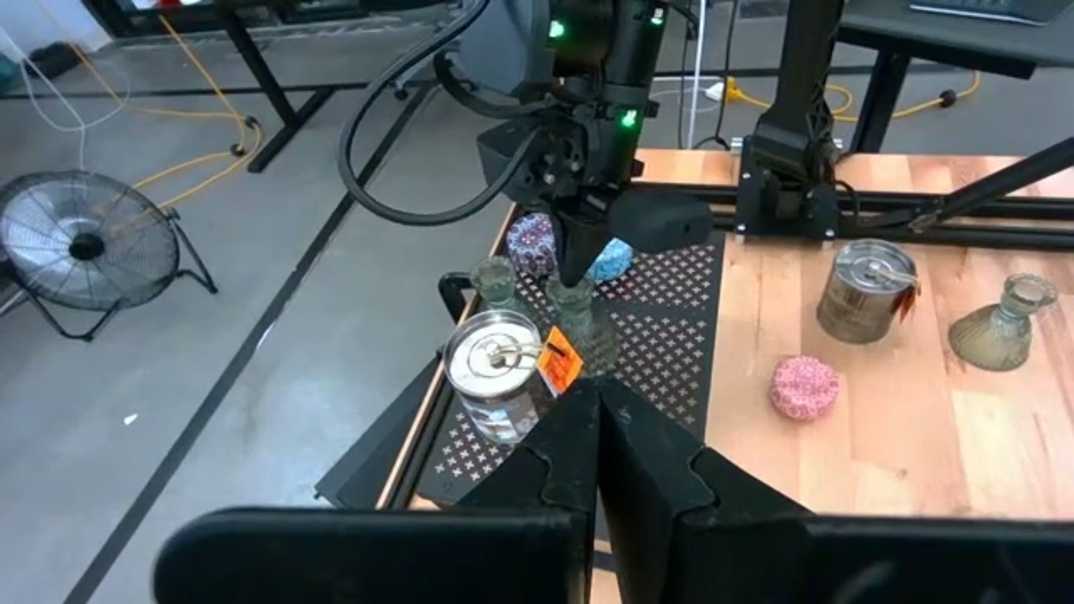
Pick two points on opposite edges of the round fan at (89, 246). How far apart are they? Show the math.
Real size ≈ 48.3 cm
Edge pixels: (89, 173), (89, 309)
Size in pixels = 309 − 173 = 136 px
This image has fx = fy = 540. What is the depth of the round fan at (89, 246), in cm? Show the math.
Distance = focal length × real size ÷ size in pixels = 540 × 48.3 ÷ 136 = 191.8 cm
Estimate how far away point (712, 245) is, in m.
0.550
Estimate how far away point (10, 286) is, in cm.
235.3
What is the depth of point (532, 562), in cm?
3.5
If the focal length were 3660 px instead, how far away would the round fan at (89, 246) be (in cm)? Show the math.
Distance = focal length × real size ÷ size in pixels = 3660 × 48.3 ÷ 136 = 1299.8 cm
